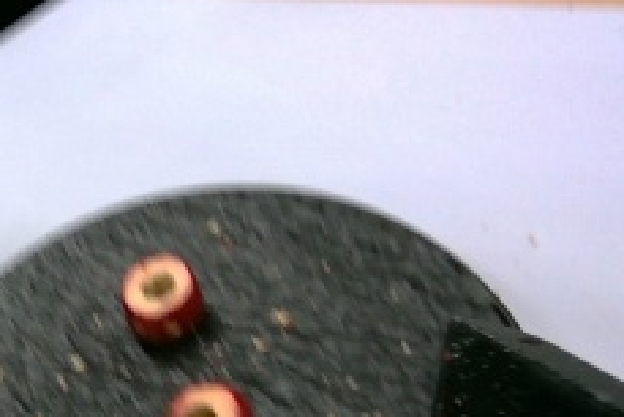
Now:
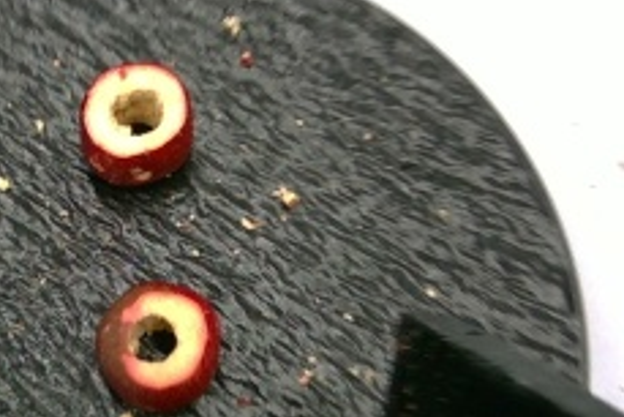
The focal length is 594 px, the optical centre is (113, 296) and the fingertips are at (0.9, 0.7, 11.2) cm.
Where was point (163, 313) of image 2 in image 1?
[202, 398]
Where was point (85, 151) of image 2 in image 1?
[130, 323]
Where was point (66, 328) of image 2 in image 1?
out of view
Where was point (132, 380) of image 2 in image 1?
out of view
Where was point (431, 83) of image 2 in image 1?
[357, 223]
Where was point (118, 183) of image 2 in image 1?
[161, 344]
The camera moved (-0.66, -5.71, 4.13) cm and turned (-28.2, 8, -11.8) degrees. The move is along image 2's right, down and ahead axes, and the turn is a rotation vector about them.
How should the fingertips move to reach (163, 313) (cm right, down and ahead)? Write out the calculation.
In image 1: (202, 398)
Lens distortion: small
Without the rotation = (202, 398) rotated by (28.2, -8, 11.8) degrees = (127, 108)
Shift in y = 108 - 313 = -205 px
Pixels from centre = 108 - 296 = -188 px
Depth = (focal length × move down - pixels from centre × move ahead) / shift = (594 × (-5.71) - (-188) × 4.13) / (-205) = (-3391.74 - (-776.44)) / (-205) = -2615.3 / (-205) = 12.8 cm
Right of the camera = (x - centre x) × depth / focal length = (163 - 113) × 12.8 / 594 = 1.1 cm
Down from the camera = (y - centre y) × depth / focal length = (313 - 296) × 12.8 / 594 = 0.4 cm
Offset = (right, down, depth) - fingertips = (1.1, 0.4, 12.8) - (0.9, 0.7, 11.2) = (0.2, -0.3, 1.6) cm
Between the fingers? maybe
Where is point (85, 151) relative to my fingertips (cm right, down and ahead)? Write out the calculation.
In image 1: (130, 323)
Lens distortion: small
Without the rotation = (130, 323) rotated by (28.2, -8, 11.8) degrees = (69, 6)
Shift in y = 6 - 151 = -145 px
Pixels from centre = 6 - 296 = -290 px
Depth = (focal length × move down - pixels from centre × move ahead) / shift = (594 × (-5.71) - (-290) × 4.13) / (-145) = (-3391.74 - (-1197.7)) / (-145) = -2194.04 / (-145) = 15.1 cm
Right of the camera = (x - centre x) × depth / focal length = (85 - 113) × 15.1 / 594 = -0.7 cm
Down from the camera = (y - centre y) × depth / focal length = (151 - 296) × 15.1 / 594 = -3.7 cm
Offset = (right, down, depth) - fingertips = (-0.7, -3.7, 15.1) - (0.9, 0.7, 11.2) = (-1.6, -4.4, 3.9) cm
Between the fingers? no
